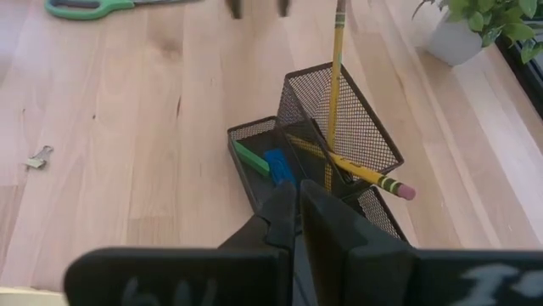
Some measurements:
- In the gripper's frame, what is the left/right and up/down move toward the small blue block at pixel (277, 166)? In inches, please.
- It's 0.1 in to the left and 2.3 in down in the gripper's frame.
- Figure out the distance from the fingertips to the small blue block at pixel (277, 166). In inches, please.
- Looks like 6.8 in.
